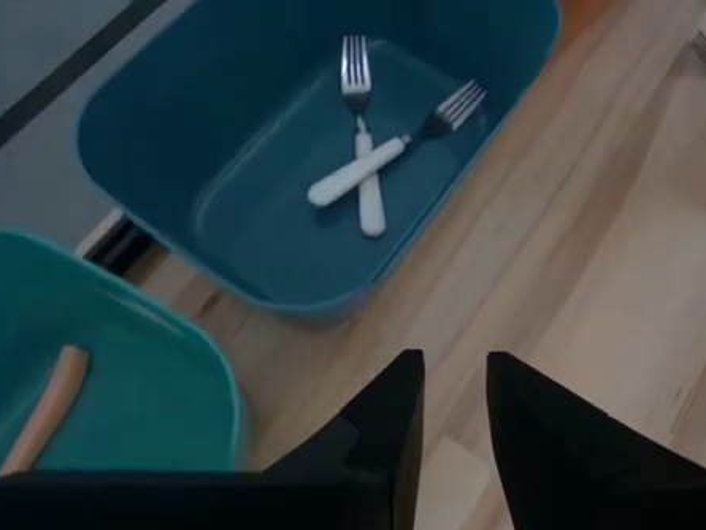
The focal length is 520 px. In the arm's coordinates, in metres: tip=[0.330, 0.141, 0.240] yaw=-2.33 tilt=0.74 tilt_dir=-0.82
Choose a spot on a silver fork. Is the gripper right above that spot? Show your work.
Silver fork: pixel (452, 111)
Spot straight below the gripper: (411, 462)
Gap right in the image: about 0.031 m
Gap up in the image: about 0.268 m
Image right, in the arm's axes = (cos(yaw), sin(yaw)) = (cos(-2.33), sin(-2.33)) = (-0.688, -0.725)
Image up, in the arm's axes = (-sin(yaw), cos(yaw)) = (0.725, -0.688)
Move = gap right * image right + gap up * image up = 0.031 * (-0.688, -0.725) + 0.268 * (0.725, -0.688) = (0.173, -0.207) m
New position = tip + move = (0.330, 0.141) + (0.173, -0.207) = (0.503, -0.066) m
Distance to move = sqrt(0.173^2 + (-0.207)^2) = 0.270 m
Lined up (within 0.02 m)? 0.270 >= 0.02, so no
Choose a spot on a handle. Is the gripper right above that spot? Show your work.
Handle: pixel (72, 364)
Spot straight below the gripper: (411, 462)
Gap right in the image: about -0.224 m
Gap up in the image: about 0.059 m
Image right, in the arm's axes = (cos(yaw), sin(yaw)) = (cos(-2.33), sin(-2.33)) = (-0.688, -0.725)
Image up, in the arm's axes = (-sin(yaw), cos(yaw)) = (0.725, -0.688)
Move = gap right * image right + gap up * image up = -0.224 * (-0.688, -0.725) + 0.059 * (0.725, -0.688) = (0.197, 0.122) m
New position = tip + move = (0.330, 0.141) + (0.197, 0.122) = (0.527, 0.263) m
Distance to move = sqrt(0.197^2 + 0.122^2) = 0.232 m
Lined up (within 0.02 m)? 0.232 >= 0.02, so no
